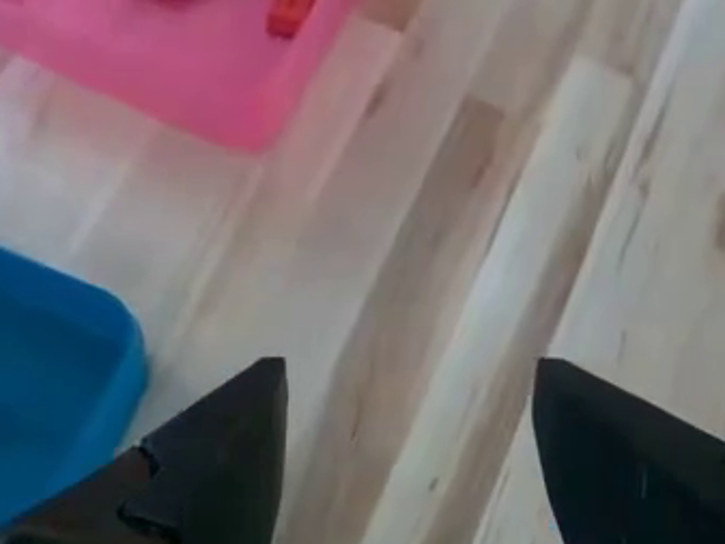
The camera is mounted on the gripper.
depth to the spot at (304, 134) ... 35.8 cm
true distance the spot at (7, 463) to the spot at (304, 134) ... 20.7 cm
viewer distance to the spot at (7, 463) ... 30.2 cm
